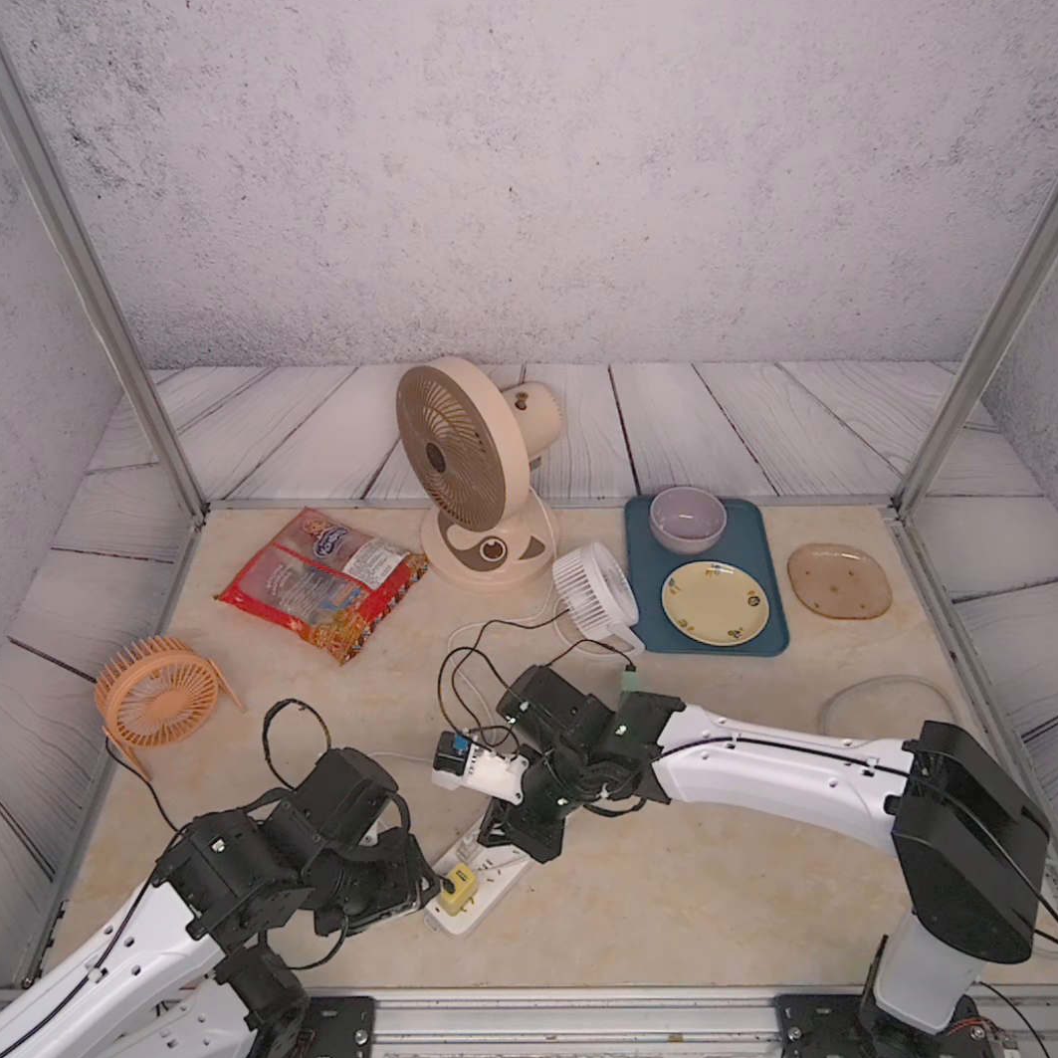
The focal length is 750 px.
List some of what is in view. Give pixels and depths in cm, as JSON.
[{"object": "red snack bag", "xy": [331, 584], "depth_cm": 107.3}, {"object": "brown glass plate", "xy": [836, 581], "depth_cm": 112.9}, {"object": "teal tray", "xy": [729, 598], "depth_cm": 109.5}, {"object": "small white fan", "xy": [595, 588], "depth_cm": 96.7}, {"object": "orange fan black cable", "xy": [103, 737], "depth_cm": 87.7}, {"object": "orange small fan", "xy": [157, 690], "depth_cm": 89.1}]
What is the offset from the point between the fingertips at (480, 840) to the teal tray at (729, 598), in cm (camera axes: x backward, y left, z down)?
-31.2, -35.0, -23.5
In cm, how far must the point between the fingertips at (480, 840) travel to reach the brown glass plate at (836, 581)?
67.7
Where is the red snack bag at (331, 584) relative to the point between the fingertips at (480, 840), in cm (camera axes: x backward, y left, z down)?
-29.0, 22.4, -25.6
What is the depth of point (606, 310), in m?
1.017
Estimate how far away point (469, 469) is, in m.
0.946
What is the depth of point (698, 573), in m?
1.125
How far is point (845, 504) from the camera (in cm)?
125.2
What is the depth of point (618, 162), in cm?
87.8
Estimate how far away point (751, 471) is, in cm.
123.4
